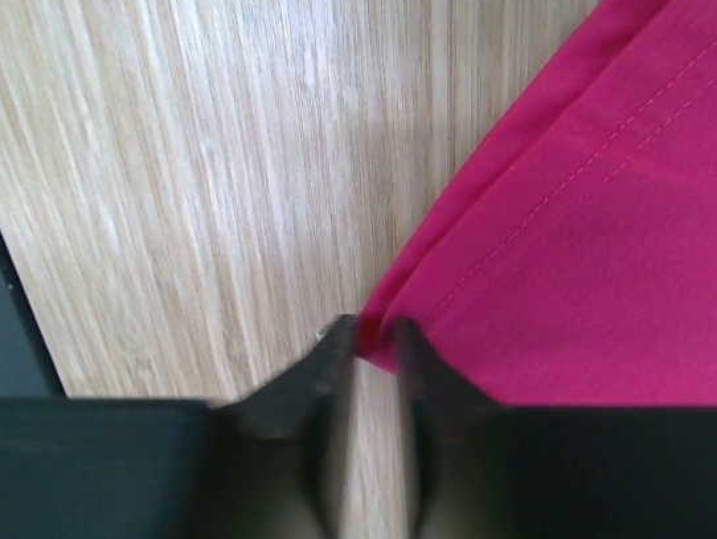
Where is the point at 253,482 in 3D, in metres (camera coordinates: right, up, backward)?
(-0.010, -0.020, -0.049)

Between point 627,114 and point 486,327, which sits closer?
point 627,114

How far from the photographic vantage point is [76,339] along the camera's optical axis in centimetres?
17.4

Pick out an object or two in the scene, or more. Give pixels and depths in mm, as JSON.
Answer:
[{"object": "crimson-pink cloth t-shirt", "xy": [618, 215], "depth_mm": 133}]

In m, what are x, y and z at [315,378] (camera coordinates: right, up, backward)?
(-0.008, -0.020, -0.098)

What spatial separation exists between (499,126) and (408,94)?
2.4cm

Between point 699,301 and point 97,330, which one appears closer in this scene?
point 699,301

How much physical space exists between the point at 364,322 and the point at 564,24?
94 millimetres

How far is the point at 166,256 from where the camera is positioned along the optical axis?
6.18 inches

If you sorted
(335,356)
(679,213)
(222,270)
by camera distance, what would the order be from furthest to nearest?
(222,270), (679,213), (335,356)

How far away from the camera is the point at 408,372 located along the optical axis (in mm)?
104

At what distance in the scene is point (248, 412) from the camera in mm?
80

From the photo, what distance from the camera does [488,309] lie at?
5.78 inches

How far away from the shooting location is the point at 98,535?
0.101 ft

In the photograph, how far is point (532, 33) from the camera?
0.121 m

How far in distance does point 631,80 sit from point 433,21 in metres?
0.049

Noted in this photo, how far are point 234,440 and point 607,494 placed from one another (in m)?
0.028

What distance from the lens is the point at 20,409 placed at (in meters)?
0.036
